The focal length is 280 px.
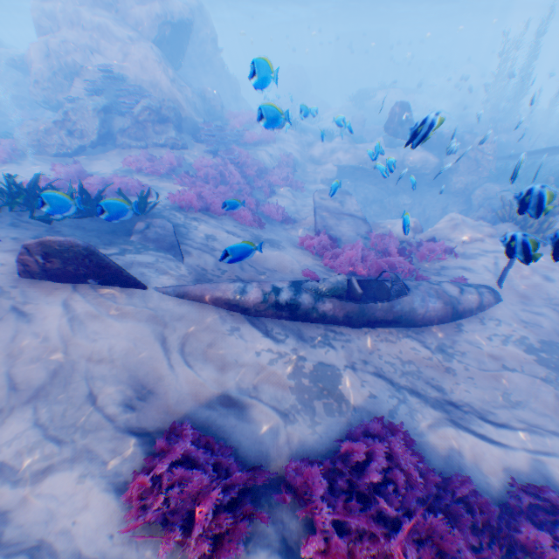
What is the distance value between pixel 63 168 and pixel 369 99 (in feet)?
103

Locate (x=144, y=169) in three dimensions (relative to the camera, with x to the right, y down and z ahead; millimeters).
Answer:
(-5696, -4627, 11797)

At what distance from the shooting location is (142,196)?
7.63 meters

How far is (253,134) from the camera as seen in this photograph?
16484 millimetres

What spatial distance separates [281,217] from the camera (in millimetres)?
12344

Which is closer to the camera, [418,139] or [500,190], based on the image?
[418,139]

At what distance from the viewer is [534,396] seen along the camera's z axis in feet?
17.4

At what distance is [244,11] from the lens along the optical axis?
42.8 meters

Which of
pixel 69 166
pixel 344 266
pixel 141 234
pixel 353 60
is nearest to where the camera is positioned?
pixel 141 234

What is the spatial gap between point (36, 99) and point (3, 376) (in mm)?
19159

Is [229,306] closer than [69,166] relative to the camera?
Yes

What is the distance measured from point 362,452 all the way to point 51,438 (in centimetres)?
394

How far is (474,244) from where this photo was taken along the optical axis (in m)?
9.43

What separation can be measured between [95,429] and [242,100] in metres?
34.1

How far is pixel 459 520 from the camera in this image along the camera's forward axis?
136 inches

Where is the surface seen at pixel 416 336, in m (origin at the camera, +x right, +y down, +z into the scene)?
(3.17, 1.32, 6.47)

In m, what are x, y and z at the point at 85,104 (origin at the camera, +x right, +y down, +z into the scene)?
(-9.11, -8.21, 13.10)

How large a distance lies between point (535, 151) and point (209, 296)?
749 inches

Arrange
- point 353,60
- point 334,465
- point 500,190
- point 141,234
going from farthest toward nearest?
point 353,60, point 500,190, point 141,234, point 334,465

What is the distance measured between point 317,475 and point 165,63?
20668 mm

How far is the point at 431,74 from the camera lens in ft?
158

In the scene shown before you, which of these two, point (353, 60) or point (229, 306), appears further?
point (353, 60)

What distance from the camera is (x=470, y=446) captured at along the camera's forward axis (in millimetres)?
4586
